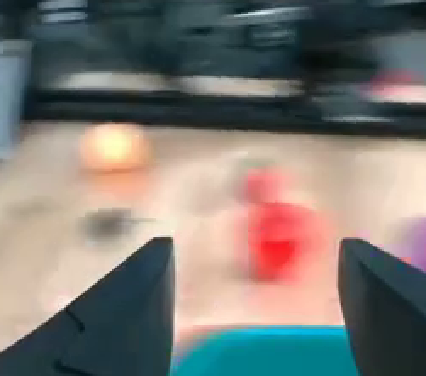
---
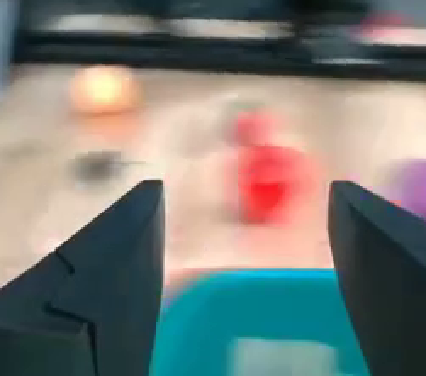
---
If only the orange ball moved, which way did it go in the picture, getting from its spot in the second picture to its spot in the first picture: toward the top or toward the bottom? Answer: Toward the bottom.
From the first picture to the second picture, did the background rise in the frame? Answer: Yes.
